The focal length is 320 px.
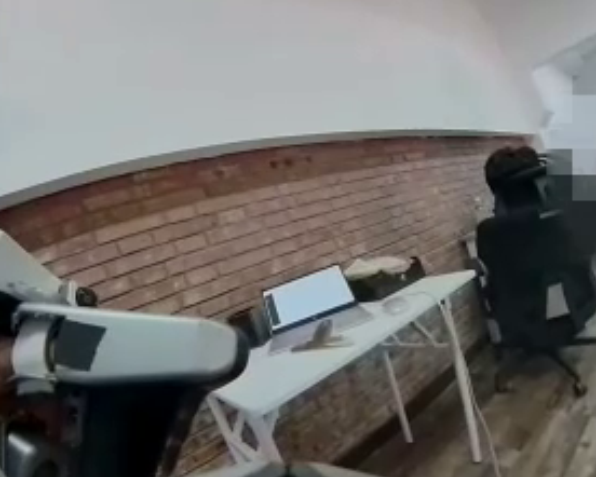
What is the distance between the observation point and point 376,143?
6.056 ft

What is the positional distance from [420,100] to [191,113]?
1.481 m

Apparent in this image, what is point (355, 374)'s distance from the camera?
136.9 centimetres

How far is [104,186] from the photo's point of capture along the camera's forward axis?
1.057 metres

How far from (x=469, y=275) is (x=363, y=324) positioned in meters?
0.408

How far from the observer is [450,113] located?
2.169m

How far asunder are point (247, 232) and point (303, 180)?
39.0 cm

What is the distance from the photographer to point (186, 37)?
1231 mm

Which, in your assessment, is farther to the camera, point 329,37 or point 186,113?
point 329,37

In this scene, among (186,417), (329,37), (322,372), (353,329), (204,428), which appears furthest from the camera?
(329,37)

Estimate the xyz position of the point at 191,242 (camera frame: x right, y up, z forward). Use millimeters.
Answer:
(-389, -9, 1163)

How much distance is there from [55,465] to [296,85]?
62.24 inches

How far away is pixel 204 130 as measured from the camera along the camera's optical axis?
116.8 centimetres

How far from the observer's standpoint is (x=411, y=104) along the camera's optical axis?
191.9 cm

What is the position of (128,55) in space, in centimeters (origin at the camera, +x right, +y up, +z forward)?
(-61.0, 69.8, 108.5)

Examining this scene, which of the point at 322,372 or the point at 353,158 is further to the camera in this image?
the point at 353,158

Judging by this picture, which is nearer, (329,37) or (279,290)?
(279,290)

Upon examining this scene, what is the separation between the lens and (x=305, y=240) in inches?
55.94

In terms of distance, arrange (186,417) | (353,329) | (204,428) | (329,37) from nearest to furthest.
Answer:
(186,417)
(353,329)
(204,428)
(329,37)

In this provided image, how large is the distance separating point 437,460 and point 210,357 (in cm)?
143.5

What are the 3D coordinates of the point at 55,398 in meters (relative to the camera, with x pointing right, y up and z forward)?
(-0.123, -0.075, 0.127)

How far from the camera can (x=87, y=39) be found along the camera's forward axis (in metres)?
1.015

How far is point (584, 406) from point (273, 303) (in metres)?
1.398
